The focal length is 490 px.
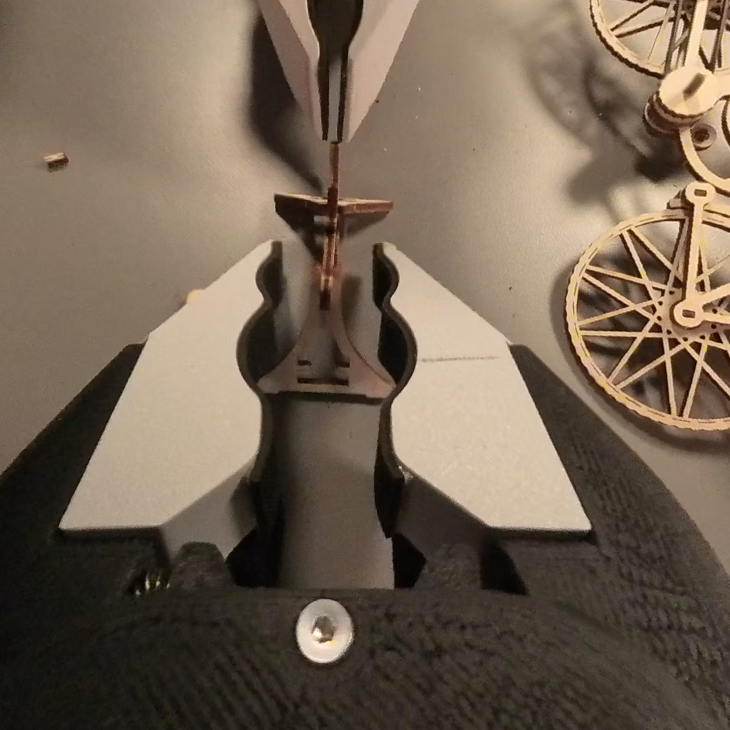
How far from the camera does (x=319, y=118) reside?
142mm

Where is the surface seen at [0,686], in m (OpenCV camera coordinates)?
(-0.035, 0.030, 0.049)

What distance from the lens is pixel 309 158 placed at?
0.163 metres

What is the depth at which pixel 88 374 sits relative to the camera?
0.471 feet

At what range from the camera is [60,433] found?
0.248 ft

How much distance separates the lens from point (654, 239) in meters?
0.170

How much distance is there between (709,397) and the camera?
0.520 ft

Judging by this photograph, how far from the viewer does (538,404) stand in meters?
0.086

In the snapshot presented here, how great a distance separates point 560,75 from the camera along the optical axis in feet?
0.589

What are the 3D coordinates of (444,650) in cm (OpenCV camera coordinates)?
(0.7, 2.7, 5.4)

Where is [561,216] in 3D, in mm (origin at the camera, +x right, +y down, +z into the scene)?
(67, -54, 169)

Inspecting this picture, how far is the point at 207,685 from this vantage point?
0.051 m

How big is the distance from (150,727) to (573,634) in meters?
0.041

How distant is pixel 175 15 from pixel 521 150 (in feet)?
0.475
